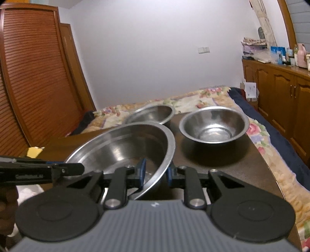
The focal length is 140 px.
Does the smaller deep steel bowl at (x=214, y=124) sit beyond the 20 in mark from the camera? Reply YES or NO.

NO

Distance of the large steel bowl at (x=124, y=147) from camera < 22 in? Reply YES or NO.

YES

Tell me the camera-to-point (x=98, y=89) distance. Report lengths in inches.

roughly 91.3 in

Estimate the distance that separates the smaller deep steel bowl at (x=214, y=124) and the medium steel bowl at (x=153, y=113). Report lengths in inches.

roughly 6.5 in

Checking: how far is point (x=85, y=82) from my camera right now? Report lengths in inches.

roughly 88.4 in

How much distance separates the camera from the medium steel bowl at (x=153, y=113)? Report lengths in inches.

roughly 15.2 in

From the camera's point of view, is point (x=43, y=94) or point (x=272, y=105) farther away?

point (x=272, y=105)

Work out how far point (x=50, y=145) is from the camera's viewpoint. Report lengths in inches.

roughly 19.1 in

